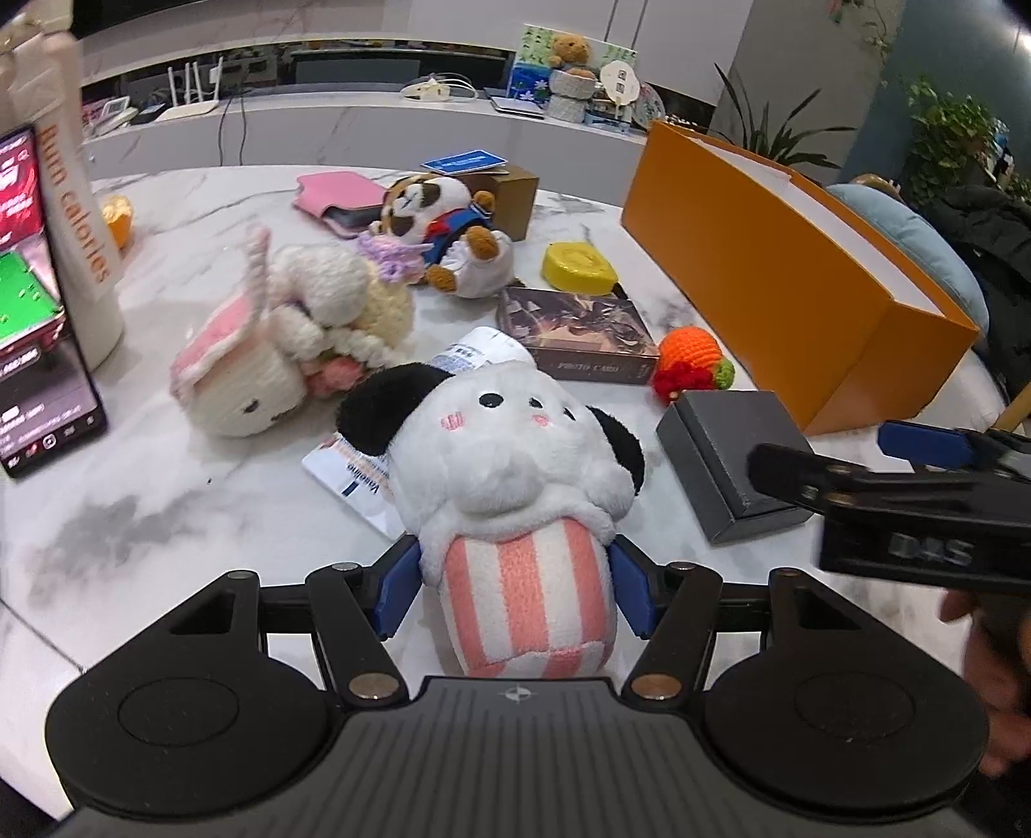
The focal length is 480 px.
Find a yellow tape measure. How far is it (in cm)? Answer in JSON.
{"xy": [580, 268], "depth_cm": 30.4}
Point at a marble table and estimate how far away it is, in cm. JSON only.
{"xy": [162, 503], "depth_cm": 17.5}
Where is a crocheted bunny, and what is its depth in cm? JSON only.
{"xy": [258, 361], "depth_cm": 16.2}
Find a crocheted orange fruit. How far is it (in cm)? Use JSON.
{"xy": [695, 358], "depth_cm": 23.6}
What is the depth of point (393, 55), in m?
1.282
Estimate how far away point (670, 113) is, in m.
1.414
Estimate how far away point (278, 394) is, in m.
0.174
